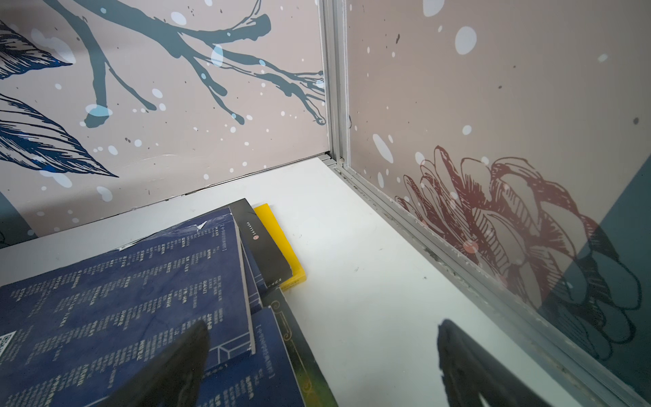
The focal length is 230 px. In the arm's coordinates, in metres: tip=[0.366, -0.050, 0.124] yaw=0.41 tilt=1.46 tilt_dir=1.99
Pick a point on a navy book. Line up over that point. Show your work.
Navy book: at (89, 318)
Where the gripper would land: below the image
Gap right in the image ~ -0.172 m
Gap up in the image ~ 0.040 m
Image right, in the arm's axes = (cos(yaw), sin(yaw)) = (cos(0.41), sin(0.41)) = (0.917, 0.399)
Image up, in the arm's axes = (-sin(yaw), cos(yaw)) = (-0.399, 0.917)
Move = gap right * image right + gap up * image up = -0.172 * (0.917, 0.399) + 0.040 * (-0.399, 0.917) = (-0.174, -0.032) m
Goal = tip + move = (0.366, -0.050) + (-0.174, -0.032) = (0.192, -0.082) m
Distance to move = sqrt((-0.174)**2 + (-0.032)**2) = 0.177 m
Lined up already (within 0.02 m)? 0.177 >= 0.02, so no
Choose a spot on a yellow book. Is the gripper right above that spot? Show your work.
Yellow book: at (279, 233)
Where the gripper would land: below the image
Gap right in the image ~ -0.067 m
Gap up in the image ~ 0.175 m
Image right, in the arm's axes = (cos(yaw), sin(yaw)) = (cos(0.41), sin(0.41)) = (0.917, 0.399)
Image up, in the arm's axes = (-sin(yaw), cos(yaw)) = (-0.399, 0.917)
Move = gap right * image right + gap up * image up = -0.067 * (0.917, 0.399) + 0.175 * (-0.399, 0.917) = (-0.131, 0.134) m
Goal = tip + move = (0.366, -0.050) + (-0.131, 0.134) = (0.235, 0.084) m
Distance to move = sqrt((-0.131)**2 + 0.134**2) = 0.187 m
Lined up (within 0.02 m)? 0.187 >= 0.02, so no
